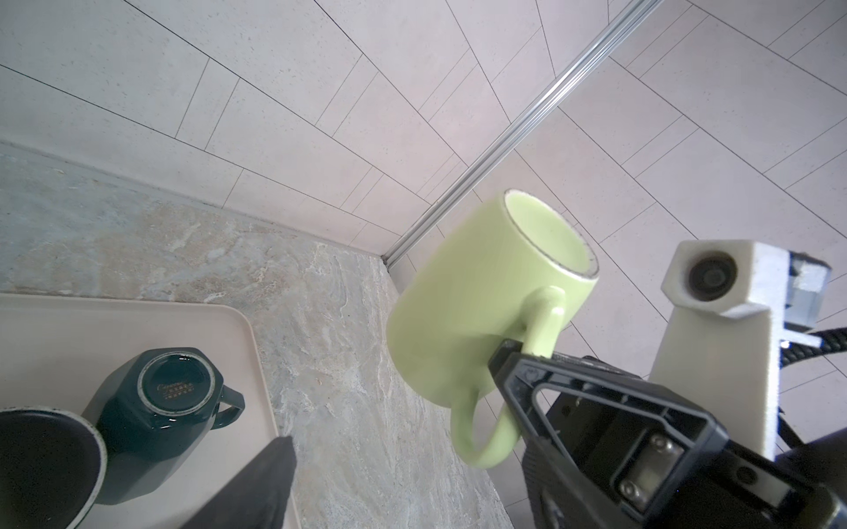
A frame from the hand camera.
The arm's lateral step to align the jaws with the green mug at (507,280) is 39 millimeters right.
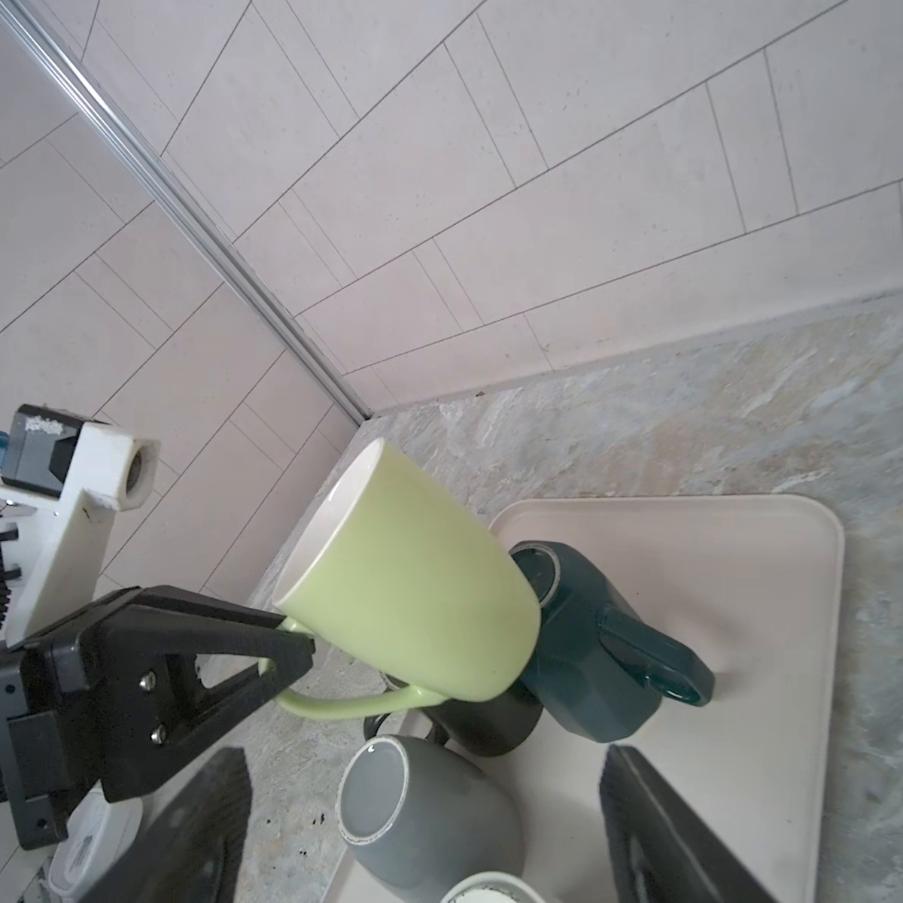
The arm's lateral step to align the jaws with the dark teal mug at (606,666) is 100 millimeters right.
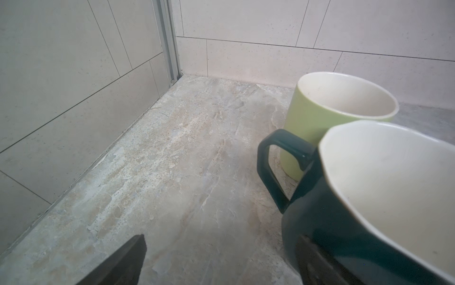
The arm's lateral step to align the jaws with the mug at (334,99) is 127 millimeters right.
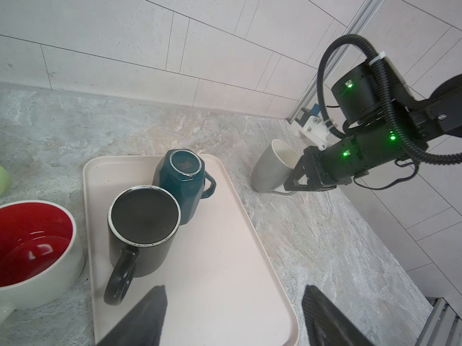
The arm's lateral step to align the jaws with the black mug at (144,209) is 108 millimeters left.
